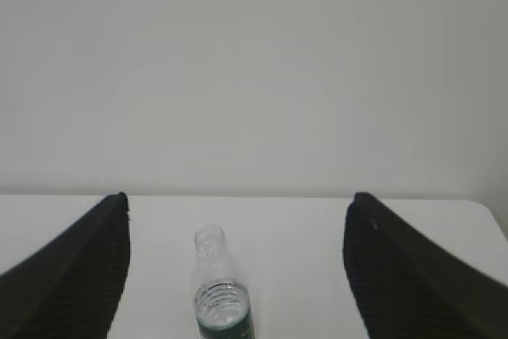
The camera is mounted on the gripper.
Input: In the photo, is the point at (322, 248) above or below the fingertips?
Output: below
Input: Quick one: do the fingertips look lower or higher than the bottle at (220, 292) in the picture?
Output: higher
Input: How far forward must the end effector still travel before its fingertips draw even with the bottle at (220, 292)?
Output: 208 millimeters
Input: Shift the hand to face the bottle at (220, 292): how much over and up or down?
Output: 11 millimeters left, 255 millimeters down
